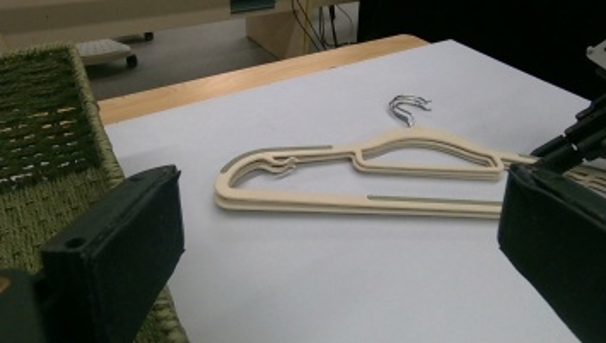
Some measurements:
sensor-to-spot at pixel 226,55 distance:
199 cm.
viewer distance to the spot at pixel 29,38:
119 cm.
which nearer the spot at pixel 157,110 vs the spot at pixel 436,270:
The spot at pixel 436,270.
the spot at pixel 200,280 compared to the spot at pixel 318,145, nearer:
The spot at pixel 200,280.
